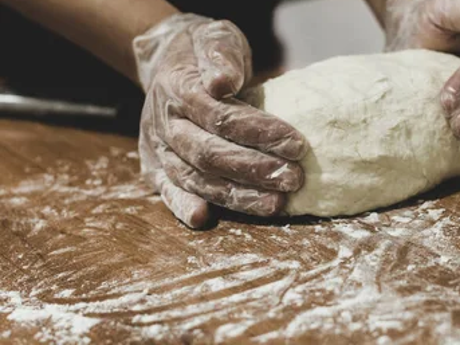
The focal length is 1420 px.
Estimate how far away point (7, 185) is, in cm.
125.2
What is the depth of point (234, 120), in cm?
109.8
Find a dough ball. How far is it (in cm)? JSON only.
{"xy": [369, 130], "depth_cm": 114.3}
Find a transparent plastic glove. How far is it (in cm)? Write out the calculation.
Pixel: (209, 124)
Edge pixels: (164, 22), (250, 212)
Size in pixels = √((250 − 164)² + (212 − 22)²) = 209 px
True size ≈ 16.4 cm
Distance = focal length × true size ÷ size in pixels = 1420 × 16.4 ÷ 209 = 111.4 cm
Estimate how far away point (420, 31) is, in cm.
125.8
